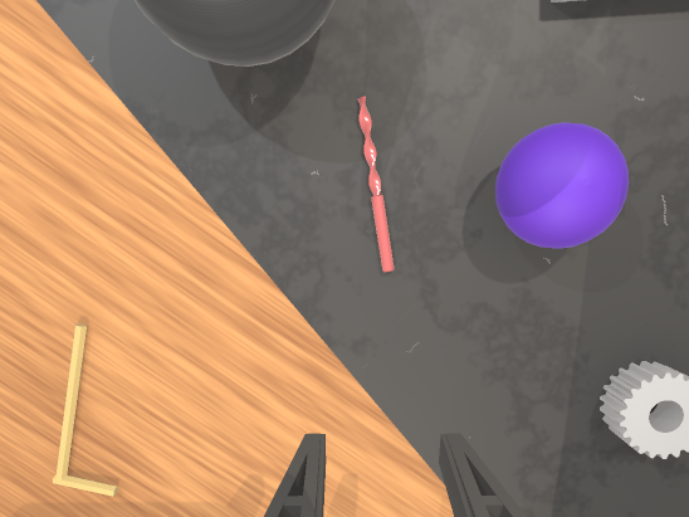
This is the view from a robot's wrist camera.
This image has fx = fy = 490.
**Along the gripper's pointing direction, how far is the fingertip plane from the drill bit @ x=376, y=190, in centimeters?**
I'd say 7.9 cm.

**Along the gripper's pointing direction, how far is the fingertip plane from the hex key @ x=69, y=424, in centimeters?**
I'd say 6.7 cm.

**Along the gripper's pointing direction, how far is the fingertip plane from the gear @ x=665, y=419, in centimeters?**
I'd say 5.5 cm.

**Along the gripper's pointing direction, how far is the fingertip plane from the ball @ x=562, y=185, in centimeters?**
I'd say 4.2 cm.

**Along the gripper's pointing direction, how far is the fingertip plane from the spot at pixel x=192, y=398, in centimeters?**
I'd say 7.0 cm.

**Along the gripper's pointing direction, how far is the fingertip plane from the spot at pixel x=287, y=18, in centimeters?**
I'd say 4.7 cm.

